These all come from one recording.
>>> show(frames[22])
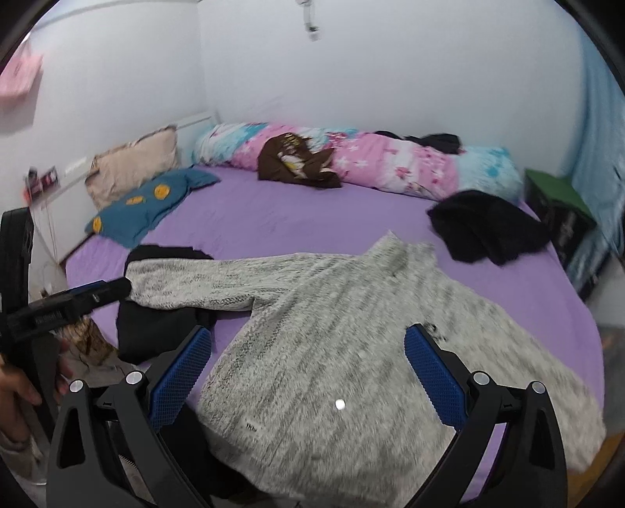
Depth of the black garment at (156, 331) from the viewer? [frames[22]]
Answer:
around 443 millimeters
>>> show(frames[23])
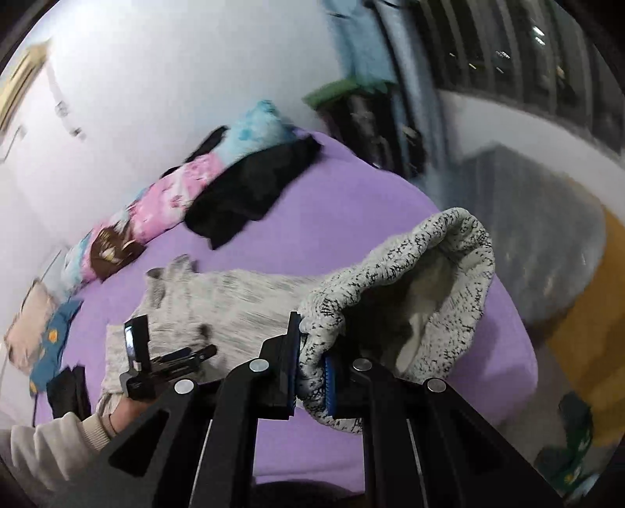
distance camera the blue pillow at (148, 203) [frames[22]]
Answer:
around 955 millimeters
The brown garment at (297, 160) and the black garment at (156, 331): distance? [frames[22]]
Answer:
around 941 millimeters
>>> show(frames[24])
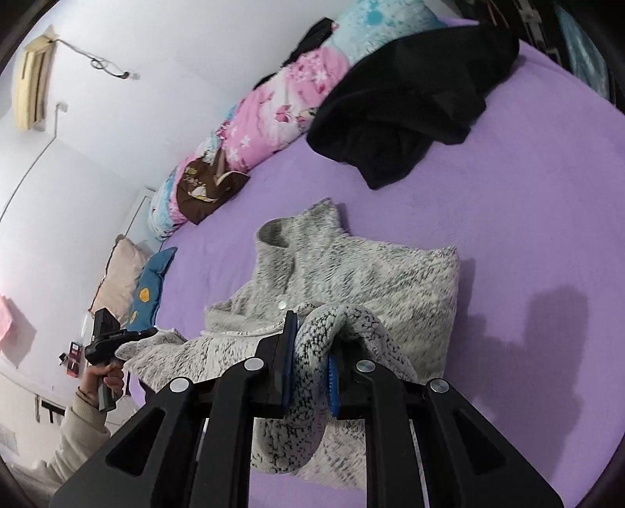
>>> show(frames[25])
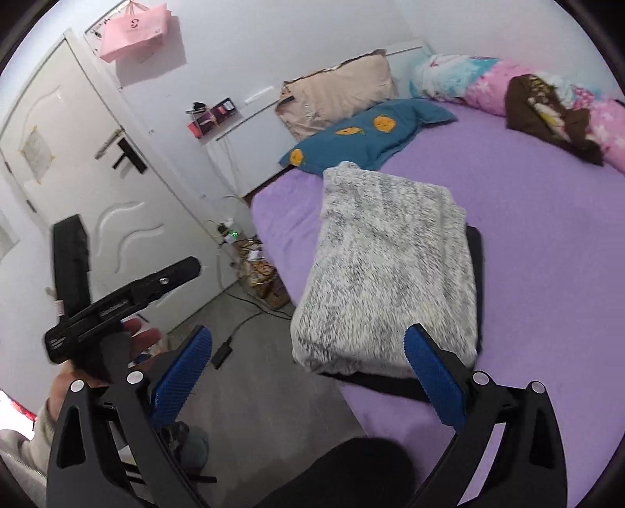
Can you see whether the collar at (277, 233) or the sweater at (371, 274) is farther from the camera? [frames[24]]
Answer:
the collar
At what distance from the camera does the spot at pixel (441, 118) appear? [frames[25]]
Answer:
around 616 millimeters
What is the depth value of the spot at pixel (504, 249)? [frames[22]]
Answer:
around 589 millimeters
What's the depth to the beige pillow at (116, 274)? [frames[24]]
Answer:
around 1173 millimeters
